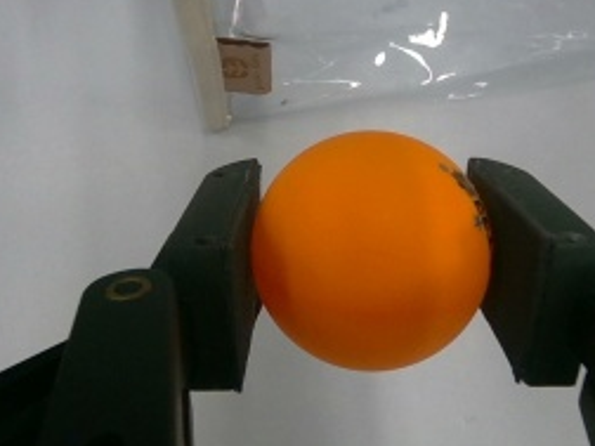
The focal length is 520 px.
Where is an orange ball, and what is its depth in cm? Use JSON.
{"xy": [371, 248], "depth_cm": 8.0}
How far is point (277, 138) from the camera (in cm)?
22.1
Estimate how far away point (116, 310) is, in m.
0.07
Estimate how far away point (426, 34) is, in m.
0.23
